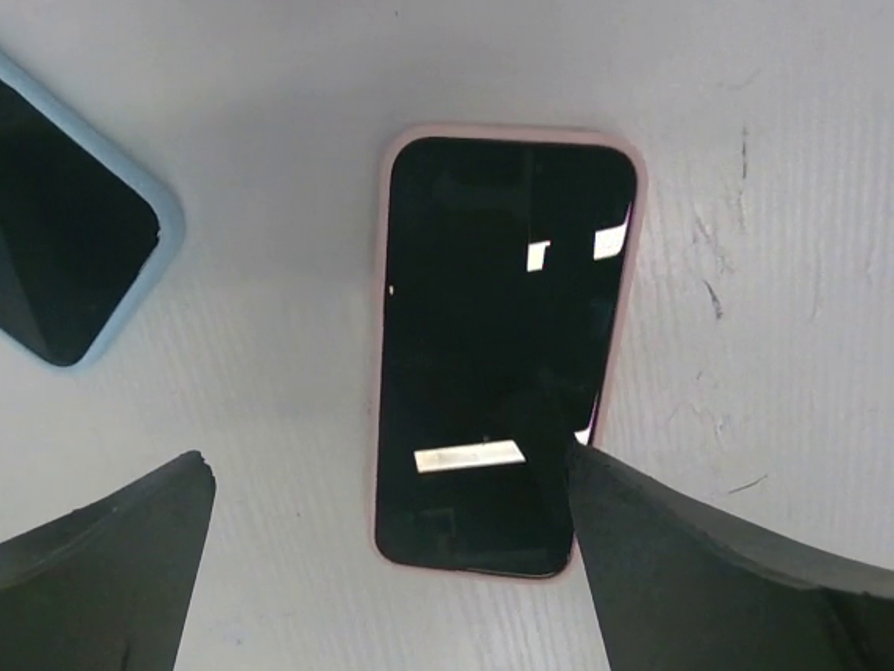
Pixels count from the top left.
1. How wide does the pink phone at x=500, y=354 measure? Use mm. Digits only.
71
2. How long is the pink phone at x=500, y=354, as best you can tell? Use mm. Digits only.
148
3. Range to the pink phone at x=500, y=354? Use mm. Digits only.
193
